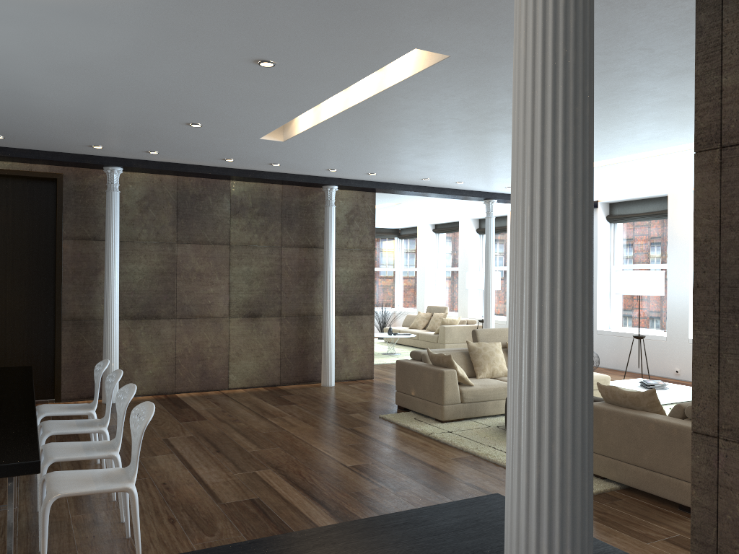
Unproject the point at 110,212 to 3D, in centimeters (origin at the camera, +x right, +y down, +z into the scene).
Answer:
(-318, -79, 784)

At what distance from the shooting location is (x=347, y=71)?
4.44 m

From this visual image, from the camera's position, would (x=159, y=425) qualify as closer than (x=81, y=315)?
Yes

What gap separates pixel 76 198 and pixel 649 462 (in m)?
6.95

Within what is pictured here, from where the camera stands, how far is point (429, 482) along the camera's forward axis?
492 centimetres

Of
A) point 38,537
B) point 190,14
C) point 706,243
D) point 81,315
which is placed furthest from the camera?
point 81,315

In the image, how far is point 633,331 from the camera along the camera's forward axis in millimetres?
11334

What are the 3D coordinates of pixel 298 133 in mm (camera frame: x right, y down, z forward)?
(-709, -1436, 6384)

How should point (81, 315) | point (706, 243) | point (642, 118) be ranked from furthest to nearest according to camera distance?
point (81, 315), point (642, 118), point (706, 243)

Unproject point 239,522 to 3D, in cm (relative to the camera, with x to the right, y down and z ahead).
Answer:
(-82, 156, 407)

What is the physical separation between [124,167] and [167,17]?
4.72 meters

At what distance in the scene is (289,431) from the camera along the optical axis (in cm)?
649

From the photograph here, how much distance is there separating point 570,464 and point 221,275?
794 cm

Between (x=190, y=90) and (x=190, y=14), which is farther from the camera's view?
(x=190, y=90)

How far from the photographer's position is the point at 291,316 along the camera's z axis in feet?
30.5

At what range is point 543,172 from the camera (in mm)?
1250

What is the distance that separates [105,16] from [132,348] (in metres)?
5.49

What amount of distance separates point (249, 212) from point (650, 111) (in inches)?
214

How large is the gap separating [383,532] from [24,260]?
7.65m

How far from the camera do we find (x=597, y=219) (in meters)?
11.7

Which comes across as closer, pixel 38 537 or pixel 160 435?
pixel 38 537

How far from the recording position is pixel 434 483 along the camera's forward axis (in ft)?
16.0

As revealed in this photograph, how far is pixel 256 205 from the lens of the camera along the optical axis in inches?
355
